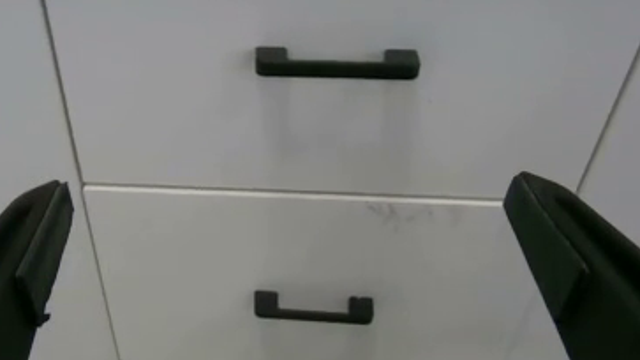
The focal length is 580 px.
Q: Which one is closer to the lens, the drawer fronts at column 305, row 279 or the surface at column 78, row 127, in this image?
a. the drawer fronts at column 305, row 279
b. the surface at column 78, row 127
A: b
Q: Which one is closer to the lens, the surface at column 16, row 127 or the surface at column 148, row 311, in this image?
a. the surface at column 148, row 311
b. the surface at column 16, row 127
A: b
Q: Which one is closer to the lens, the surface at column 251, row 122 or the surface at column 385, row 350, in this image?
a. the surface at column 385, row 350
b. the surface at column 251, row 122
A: b
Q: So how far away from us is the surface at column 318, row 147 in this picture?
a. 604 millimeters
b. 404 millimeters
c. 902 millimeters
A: b
